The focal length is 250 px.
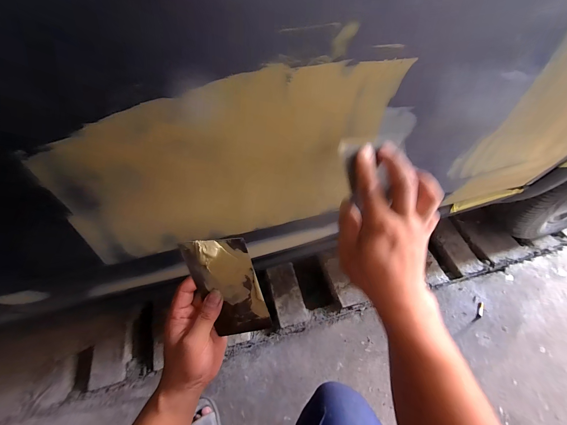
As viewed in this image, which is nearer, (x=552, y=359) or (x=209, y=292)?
(x=209, y=292)

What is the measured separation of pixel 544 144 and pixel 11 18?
73.8 centimetres

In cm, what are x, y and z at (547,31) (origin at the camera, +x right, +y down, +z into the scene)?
(28.8, -19.8, 27.2)

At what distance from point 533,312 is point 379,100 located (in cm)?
103.5

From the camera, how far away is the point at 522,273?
2.988 ft

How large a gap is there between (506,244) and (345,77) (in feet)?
3.98

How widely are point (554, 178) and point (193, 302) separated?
0.84 metres

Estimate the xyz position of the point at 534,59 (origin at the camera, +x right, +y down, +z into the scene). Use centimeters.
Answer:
(29.3, -17.9, 29.0)

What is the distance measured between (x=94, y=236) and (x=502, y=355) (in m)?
1.07

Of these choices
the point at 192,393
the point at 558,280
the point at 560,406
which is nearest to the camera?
the point at 192,393

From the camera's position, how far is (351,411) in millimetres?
473

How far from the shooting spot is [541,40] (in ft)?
0.92

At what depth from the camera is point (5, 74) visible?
0.698ft

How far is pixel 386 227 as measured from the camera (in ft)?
0.75

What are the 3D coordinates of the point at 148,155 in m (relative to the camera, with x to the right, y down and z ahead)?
(-0.129, -0.054, 0.237)

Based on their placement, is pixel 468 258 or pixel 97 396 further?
pixel 468 258

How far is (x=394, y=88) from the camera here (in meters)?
0.25

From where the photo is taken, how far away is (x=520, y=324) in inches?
31.77

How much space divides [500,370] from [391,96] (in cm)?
91.8

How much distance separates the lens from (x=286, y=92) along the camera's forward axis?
221mm

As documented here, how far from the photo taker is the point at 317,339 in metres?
0.80

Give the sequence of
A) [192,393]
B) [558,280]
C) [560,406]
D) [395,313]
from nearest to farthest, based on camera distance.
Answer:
[395,313] → [192,393] → [560,406] → [558,280]

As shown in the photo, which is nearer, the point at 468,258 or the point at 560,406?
the point at 560,406
